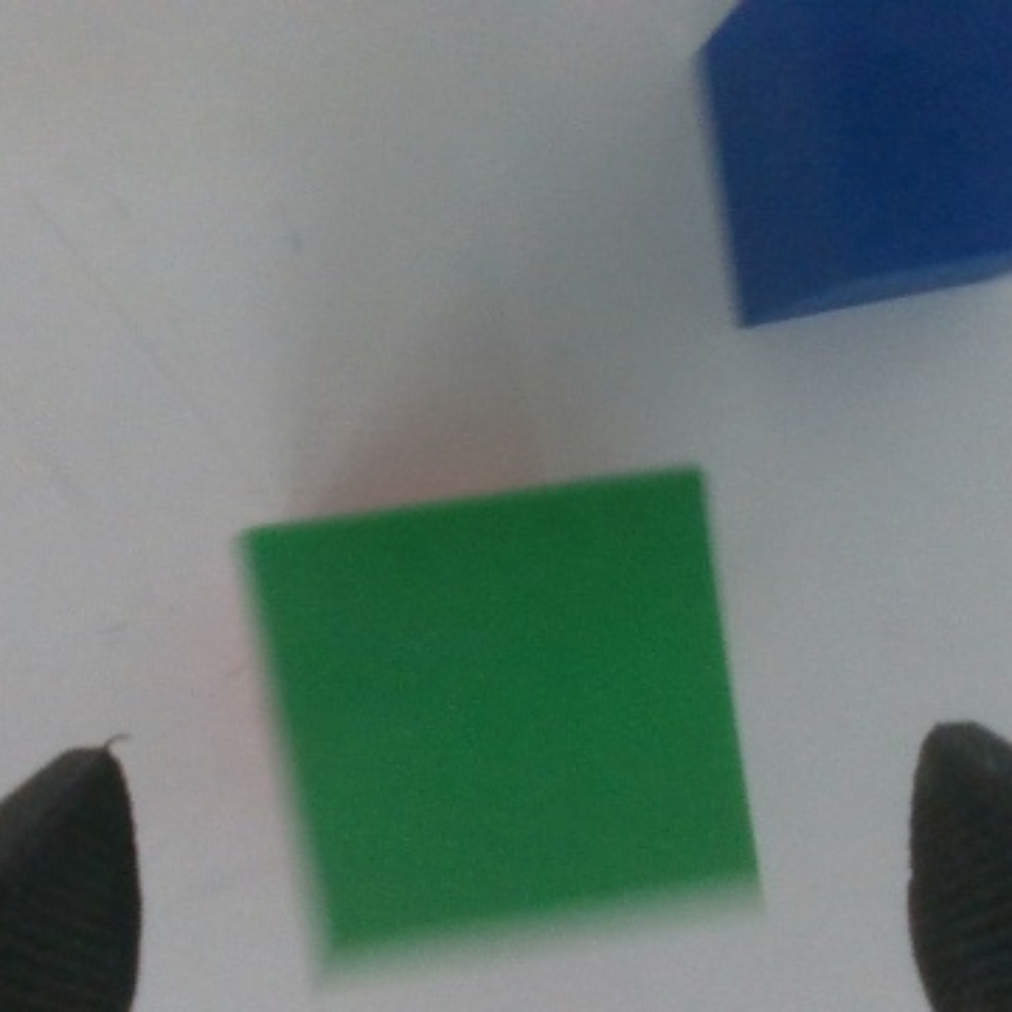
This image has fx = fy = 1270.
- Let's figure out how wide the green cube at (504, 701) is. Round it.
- My estimate is 2 inches.
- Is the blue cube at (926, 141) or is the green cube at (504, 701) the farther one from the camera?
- The blue cube, I'd say.
